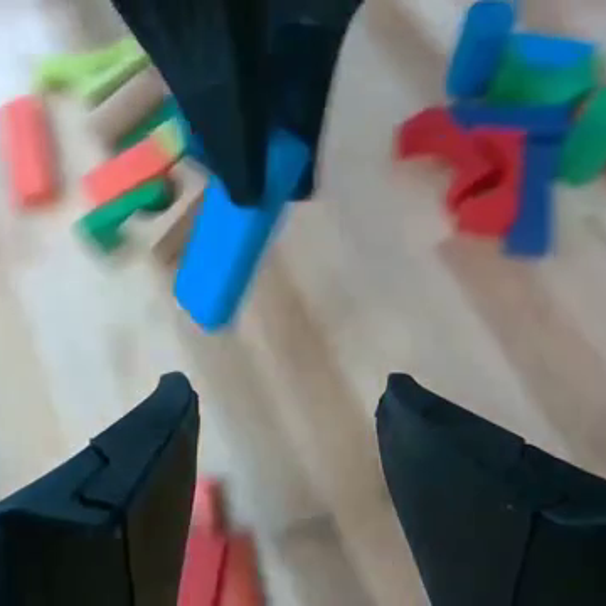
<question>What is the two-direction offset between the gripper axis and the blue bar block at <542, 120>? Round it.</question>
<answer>19 centimetres right; 5 centimetres up</answer>
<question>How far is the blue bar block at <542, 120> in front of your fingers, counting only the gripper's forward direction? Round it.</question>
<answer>around 27 centimetres</answer>
